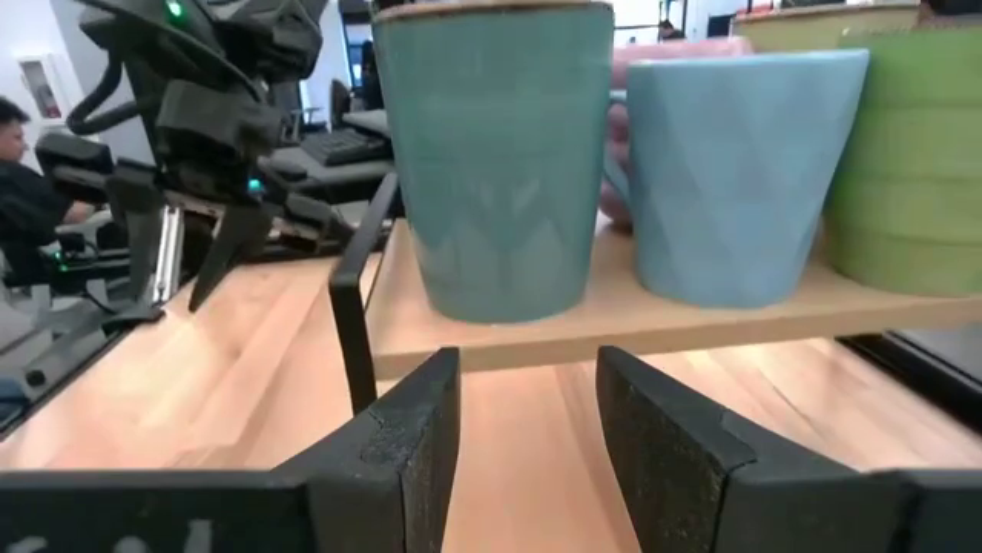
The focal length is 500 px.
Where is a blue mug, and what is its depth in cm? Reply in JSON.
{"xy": [741, 120], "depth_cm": 18.1}
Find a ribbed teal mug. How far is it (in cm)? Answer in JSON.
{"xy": [493, 68], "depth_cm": 16.5}
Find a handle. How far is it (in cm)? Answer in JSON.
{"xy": [616, 175], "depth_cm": 26.1}
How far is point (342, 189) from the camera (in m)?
1.100
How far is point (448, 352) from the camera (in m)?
0.104
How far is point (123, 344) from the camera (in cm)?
51.7
